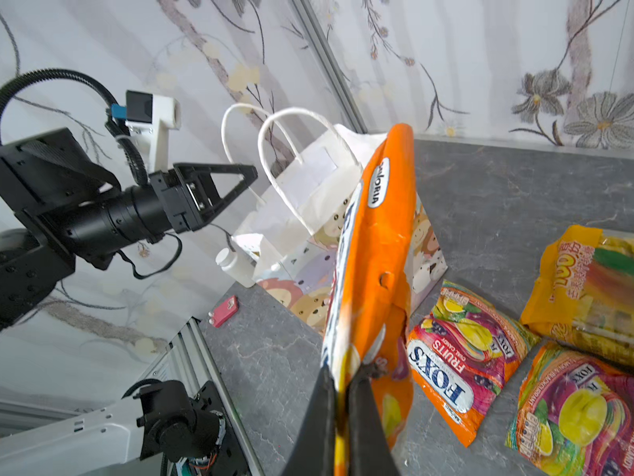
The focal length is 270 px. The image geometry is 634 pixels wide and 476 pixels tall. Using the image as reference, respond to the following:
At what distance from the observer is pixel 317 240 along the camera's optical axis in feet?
0.87

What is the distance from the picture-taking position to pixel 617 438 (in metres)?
0.23

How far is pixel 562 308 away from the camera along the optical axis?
0.906 feet

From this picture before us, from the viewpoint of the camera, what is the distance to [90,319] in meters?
0.64

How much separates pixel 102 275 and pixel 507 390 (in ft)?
2.53

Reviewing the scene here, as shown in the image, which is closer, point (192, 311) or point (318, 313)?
point (318, 313)

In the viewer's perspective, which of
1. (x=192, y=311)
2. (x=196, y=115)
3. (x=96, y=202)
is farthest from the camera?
(x=192, y=311)

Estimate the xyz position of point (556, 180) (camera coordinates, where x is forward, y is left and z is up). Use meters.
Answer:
(0.422, -0.412, 0.093)

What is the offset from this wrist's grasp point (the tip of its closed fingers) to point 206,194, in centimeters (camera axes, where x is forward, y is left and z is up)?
(21.0, 12.7, 9.2)

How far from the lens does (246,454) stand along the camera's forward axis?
1.527ft

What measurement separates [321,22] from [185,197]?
2.079ft

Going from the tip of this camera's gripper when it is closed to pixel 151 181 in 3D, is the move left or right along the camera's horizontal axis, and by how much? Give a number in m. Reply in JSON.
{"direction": "left", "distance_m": 0.175}

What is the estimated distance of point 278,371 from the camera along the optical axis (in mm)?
524

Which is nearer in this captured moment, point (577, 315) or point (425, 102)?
point (577, 315)

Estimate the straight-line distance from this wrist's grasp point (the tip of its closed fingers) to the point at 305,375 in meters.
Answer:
0.43

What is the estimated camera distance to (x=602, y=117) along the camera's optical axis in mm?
400

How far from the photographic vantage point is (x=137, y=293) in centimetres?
68.1

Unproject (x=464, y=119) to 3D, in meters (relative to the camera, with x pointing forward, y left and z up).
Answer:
(0.591, -0.346, 0.259)

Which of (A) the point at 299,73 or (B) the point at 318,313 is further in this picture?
(A) the point at 299,73

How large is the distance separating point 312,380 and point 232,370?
0.21m

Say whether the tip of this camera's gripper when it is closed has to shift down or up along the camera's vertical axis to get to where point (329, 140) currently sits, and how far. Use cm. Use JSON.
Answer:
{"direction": "up", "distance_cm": 17.5}

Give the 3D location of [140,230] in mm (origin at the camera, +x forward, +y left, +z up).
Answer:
(323, 196, 9)

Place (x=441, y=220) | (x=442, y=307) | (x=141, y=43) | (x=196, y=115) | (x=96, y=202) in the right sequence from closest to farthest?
(x=96, y=202) → (x=442, y=307) → (x=441, y=220) → (x=141, y=43) → (x=196, y=115)

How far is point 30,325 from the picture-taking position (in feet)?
1.94

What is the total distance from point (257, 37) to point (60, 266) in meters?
0.60

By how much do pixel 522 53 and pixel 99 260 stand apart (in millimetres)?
686

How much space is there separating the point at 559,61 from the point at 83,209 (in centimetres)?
69.0
